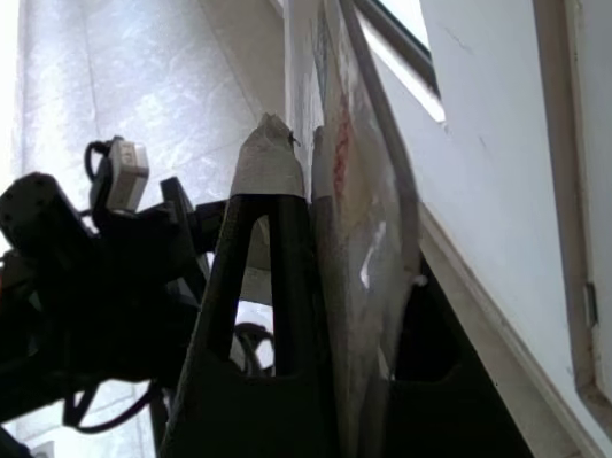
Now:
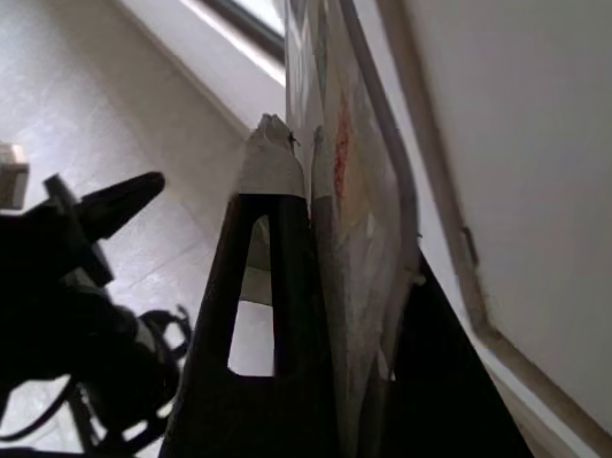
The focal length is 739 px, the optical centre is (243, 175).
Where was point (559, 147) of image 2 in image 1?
out of view
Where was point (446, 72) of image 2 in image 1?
[601, 119]
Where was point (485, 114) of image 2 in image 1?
out of view
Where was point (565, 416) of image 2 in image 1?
out of view
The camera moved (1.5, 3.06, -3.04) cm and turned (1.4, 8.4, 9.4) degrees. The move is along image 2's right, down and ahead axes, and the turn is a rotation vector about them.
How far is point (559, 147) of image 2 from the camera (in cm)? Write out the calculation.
Same point in image 1: out of view, so can't triangulate
Depth ≈ 78.9 cm
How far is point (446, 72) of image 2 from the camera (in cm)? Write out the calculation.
Same point in image 1: (601, 119)
Lens distortion: small
Corrected for the turn = (601, 119) rotated by (-1.4, -8.4, -9.4) degrees = (464, 94)
Parallax in y = 94 - 72 = 22 px
Pixels from centre = 94 - 175 = -81 px
Depth = (focal length * move down - pixels from centre * move ahead) / parallax = (739 * 3.06 - (-81) * (-3.04)) / 22 = (2261.34 - 246.24) / 22 = 2015.1 / 22 = 91.6 cm
